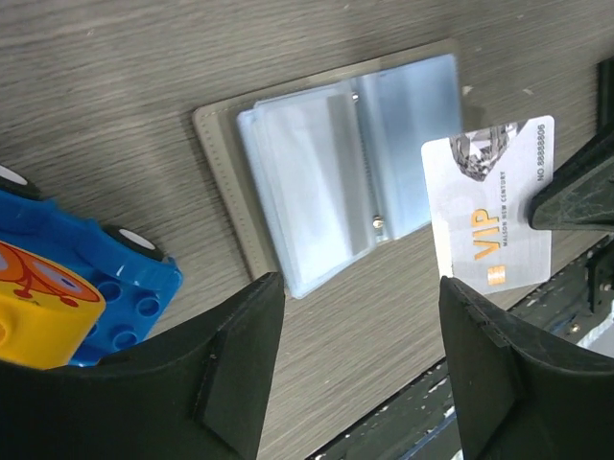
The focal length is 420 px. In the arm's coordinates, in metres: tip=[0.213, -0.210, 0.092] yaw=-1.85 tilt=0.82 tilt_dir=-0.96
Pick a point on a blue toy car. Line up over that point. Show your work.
Blue toy car: at (111, 256)
Spot straight below the gripper: (287, 241)
Gap right in the image: about -0.072 m
Gap up in the image: about 0.008 m (measured in the arm's xy plane; from this camera angle, the point appears below the landing spot)
Image right, in the arm's axes = (cos(yaw), sin(yaw)) = (cos(-1.85), sin(-1.85)) = (-0.276, -0.961)
Image up, in the arm's axes = (-sin(yaw), cos(yaw)) = (0.961, -0.276)
Move = gap right * image right + gap up * image up = -0.072 * (-0.276, -0.961) + 0.008 * (0.961, -0.276) = (0.028, 0.067) m
Goal = tip + move = (0.213, -0.210) + (0.028, 0.067) = (0.241, -0.143) m
Length of the move = sqrt(0.028^2 + 0.067^2) = 0.073 m
Lined up to begin with (within 0.02 m)? 0.073 >= 0.02, so no
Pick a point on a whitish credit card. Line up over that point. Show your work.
Whitish credit card: at (487, 165)
Spot straight below the gripper: (287, 241)
Gap right in the image: about 0.062 m
Gap up in the image: about 0.039 m
Image right, in the arm's axes = (cos(yaw), sin(yaw)) = (cos(-1.85), sin(-1.85)) = (-0.276, -0.961)
Image up, in the arm's axes = (-sin(yaw), cos(yaw)) = (0.961, -0.276)
Move = gap right * image right + gap up * image up = 0.062 * (-0.276, -0.961) + 0.039 * (0.961, -0.276) = (0.020, -0.070) m
Goal = tip + move = (0.213, -0.210) + (0.020, -0.070) = (0.233, -0.280) m
Length of the move = sqrt(0.020^2 + (-0.070)^2) = 0.073 m
Lined up to begin with (within 0.02 m)? 0.073 >= 0.02, so no
